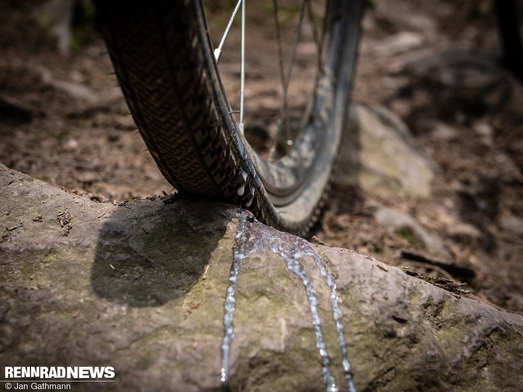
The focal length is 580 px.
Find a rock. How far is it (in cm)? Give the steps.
Position in the image: (383, 155)
Edge pixels: (349, 122), (425, 197)
Span in pixels = sqrt((425 - 349)^2 + (197 - 122)^2) = 107 px
True span ≈ 13.0 cm
Distance = focal length * true span / span in pixels = 580 * 13.0 / 107 = 70.5 cm
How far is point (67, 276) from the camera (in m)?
0.339
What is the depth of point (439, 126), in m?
0.841
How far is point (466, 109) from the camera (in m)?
0.860
